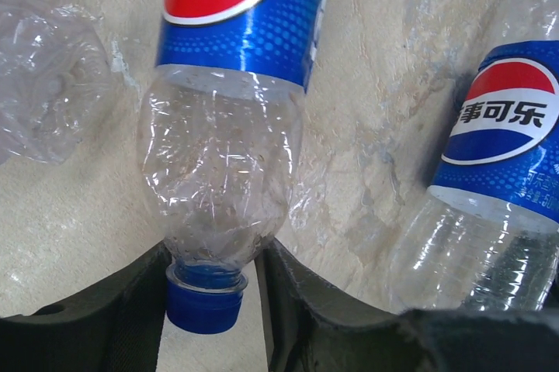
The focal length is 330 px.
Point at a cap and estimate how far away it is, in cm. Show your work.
Position in the image: (203, 311)
Opposite edges: (167, 304), (238, 313)
Apparent size = sqrt((238 - 167)^2 + (313 - 304)^2) = 72 px
Physical size: about 2.6 cm
Distance from the camera = focal length * physical size / apparent size = 330 * 2.6 / 72 = 11.9 cm
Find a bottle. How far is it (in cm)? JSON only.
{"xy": [221, 124], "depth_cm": 11.0}
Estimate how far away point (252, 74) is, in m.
0.103
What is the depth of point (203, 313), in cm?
11.5
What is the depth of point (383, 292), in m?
0.192
